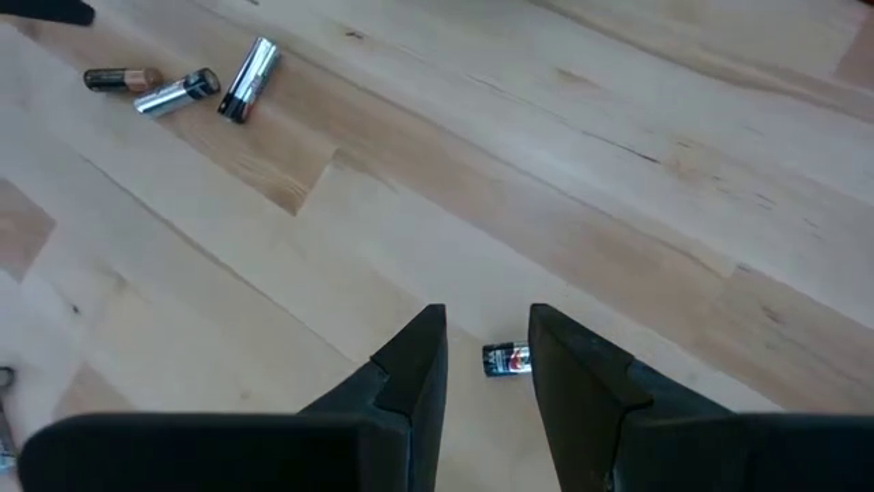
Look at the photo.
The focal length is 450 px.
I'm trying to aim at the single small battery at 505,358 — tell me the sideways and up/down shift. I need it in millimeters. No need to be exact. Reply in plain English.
To face the single small battery at 505,358 head-on, the hand should translate 17 millimetres to the right and 55 millimetres down.
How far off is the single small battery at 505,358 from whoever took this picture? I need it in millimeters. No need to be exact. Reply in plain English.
The single small battery at 505,358 is at a depth of 191 millimetres.
